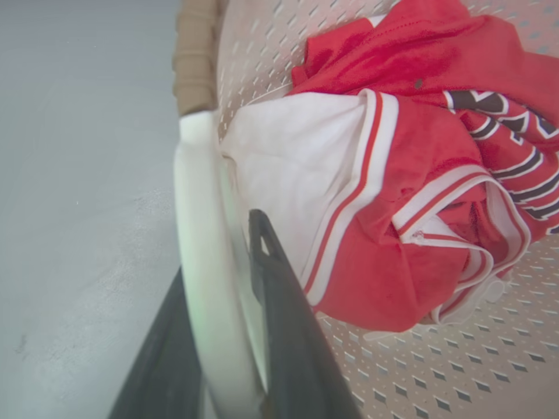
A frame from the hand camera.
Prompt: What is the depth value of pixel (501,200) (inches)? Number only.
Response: 8.6

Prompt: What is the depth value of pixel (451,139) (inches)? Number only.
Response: 7.8

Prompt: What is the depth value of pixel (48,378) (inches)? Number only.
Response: 10.5

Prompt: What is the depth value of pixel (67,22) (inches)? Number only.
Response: 9.8

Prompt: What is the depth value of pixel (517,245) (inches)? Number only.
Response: 8.9

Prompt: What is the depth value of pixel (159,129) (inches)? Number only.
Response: 11.0

